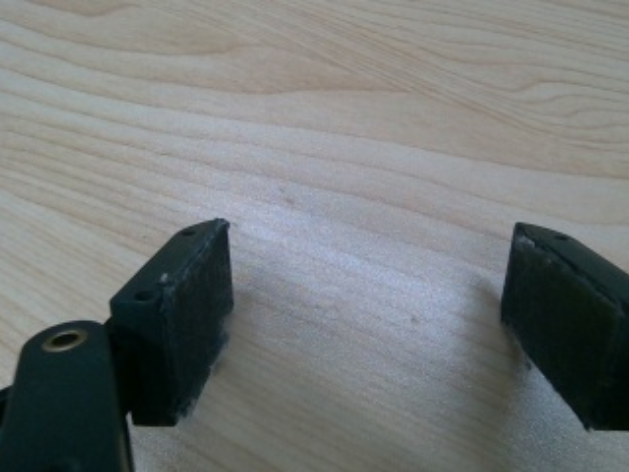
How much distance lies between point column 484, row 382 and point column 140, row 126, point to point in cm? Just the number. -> 12.0
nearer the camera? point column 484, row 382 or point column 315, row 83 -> point column 484, row 382
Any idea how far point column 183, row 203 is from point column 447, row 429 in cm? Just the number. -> 8.7
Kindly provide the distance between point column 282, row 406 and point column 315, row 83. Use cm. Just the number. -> 9.9
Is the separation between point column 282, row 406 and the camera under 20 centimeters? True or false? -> true
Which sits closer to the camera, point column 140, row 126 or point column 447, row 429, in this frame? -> point column 447, row 429
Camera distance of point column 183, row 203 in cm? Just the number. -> 12.0
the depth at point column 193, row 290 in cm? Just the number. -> 7.3
